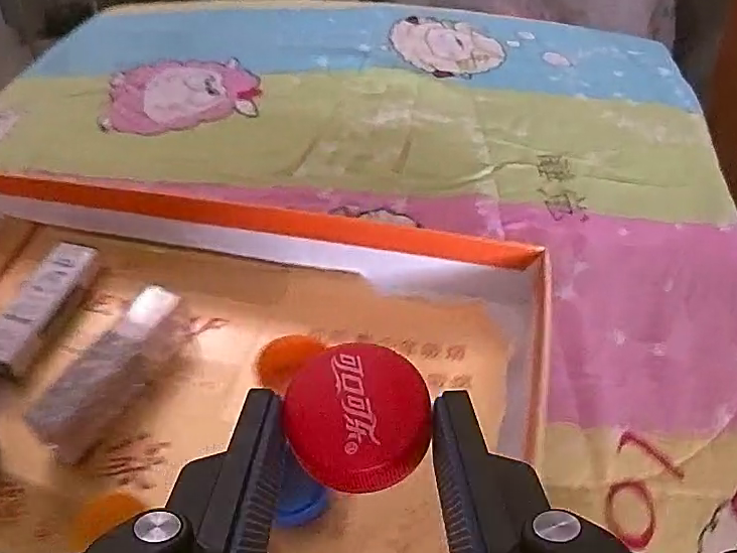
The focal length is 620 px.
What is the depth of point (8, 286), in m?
0.28
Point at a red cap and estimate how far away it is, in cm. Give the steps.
Location: (360, 404)
Edge pixels: (356, 343), (356, 492)
Apparent size = 492 − 343 = 149 px
True size ≈ 3.0 cm
Distance from the camera = focal length × true size ÷ apparent size = 620 × 3.0 ÷ 149 = 12.5 cm
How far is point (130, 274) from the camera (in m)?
0.28
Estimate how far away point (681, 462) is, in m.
0.21
